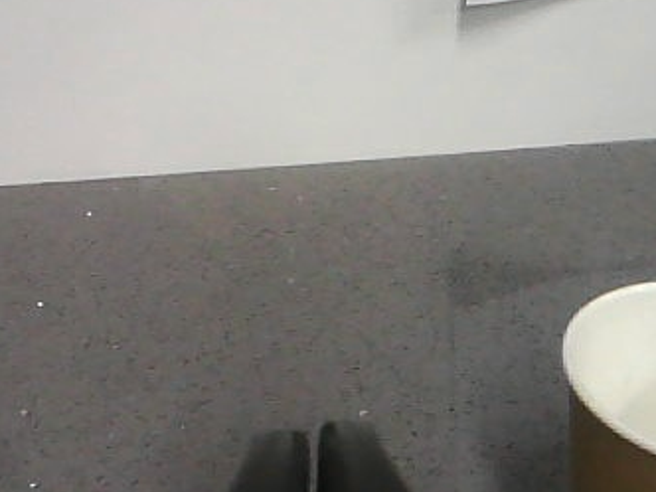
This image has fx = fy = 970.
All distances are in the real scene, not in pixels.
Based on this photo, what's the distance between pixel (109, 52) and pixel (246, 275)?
18.5 cm.
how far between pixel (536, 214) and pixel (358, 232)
11.4 cm.
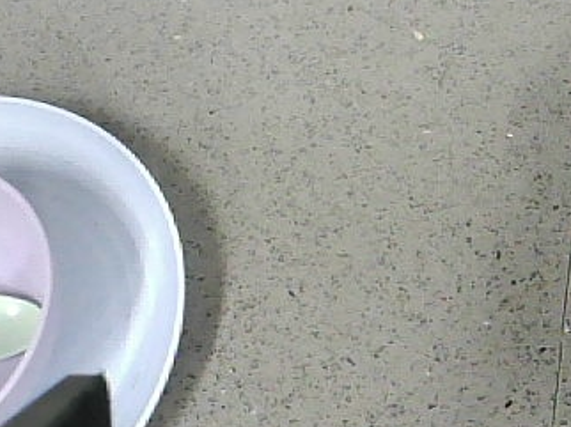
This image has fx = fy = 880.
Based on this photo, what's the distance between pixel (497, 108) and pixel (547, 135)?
2.9 cm.
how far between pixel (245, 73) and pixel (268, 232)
9.7 cm.
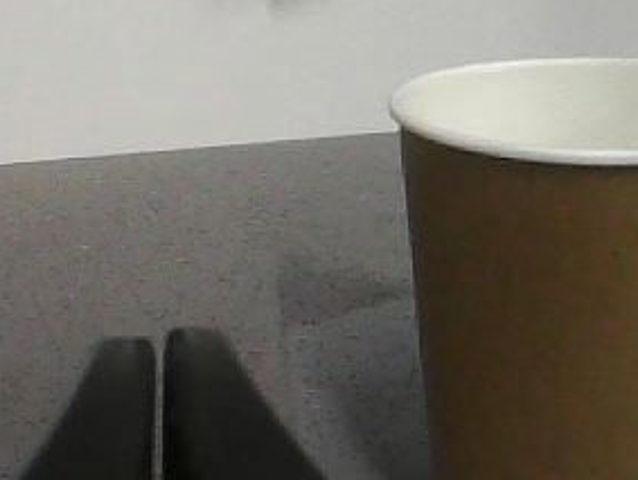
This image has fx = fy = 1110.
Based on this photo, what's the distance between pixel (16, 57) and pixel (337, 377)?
32.9 cm.
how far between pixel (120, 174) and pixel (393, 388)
27.0 cm.
